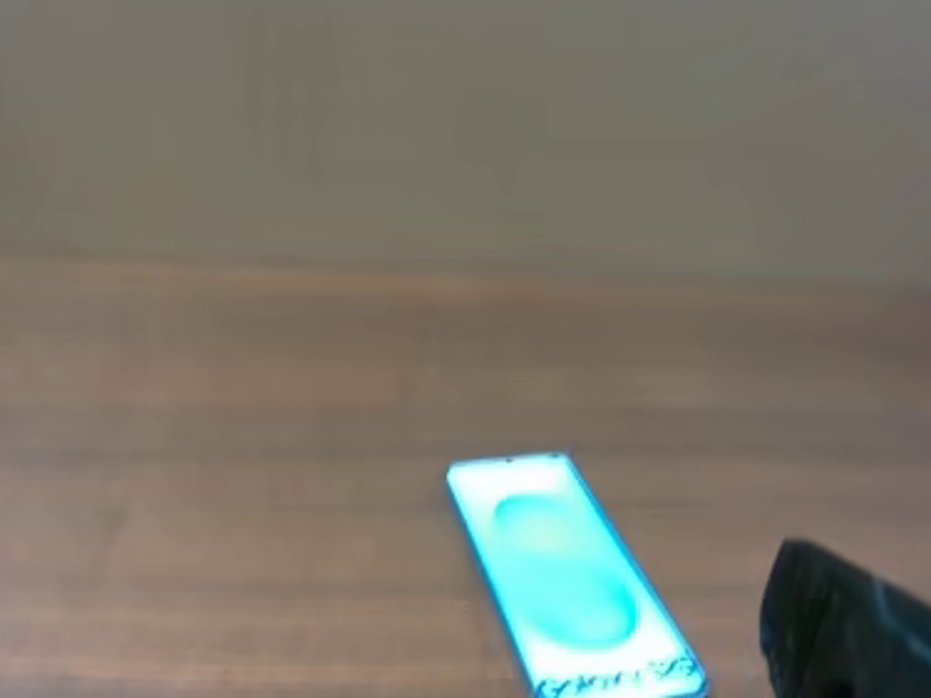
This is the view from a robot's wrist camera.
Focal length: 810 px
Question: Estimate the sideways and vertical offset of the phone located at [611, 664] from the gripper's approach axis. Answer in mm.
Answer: right 88 millimeters; down 197 millimeters

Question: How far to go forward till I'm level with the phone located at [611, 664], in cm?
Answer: about 14.8 centimeters

